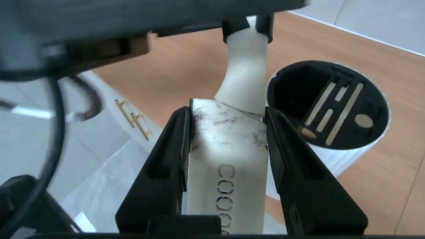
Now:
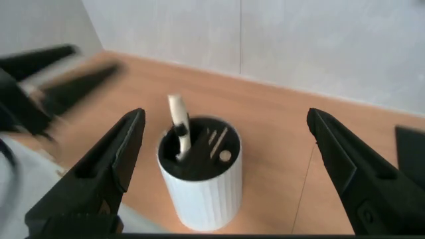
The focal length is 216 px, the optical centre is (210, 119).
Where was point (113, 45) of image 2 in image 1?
out of view
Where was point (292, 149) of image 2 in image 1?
[398, 126]
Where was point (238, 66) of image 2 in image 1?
[338, 9]
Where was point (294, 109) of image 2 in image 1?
[404, 76]
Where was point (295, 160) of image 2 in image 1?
[403, 141]
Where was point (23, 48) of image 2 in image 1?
out of view
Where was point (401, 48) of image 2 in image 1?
out of view
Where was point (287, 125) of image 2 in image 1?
[394, 95]
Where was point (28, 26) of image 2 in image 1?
out of view
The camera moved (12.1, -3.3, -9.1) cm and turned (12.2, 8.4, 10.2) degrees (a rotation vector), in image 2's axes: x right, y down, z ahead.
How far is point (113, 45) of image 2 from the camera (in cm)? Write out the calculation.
Same point in image 1: out of view, so can't triangulate
Estimated depth ~ 111.1 cm
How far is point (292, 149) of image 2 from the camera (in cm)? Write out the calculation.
Same point in image 1: (398, 126)
Lens distortion: too large to triangulate
Estimated depth ~ 61.8 cm
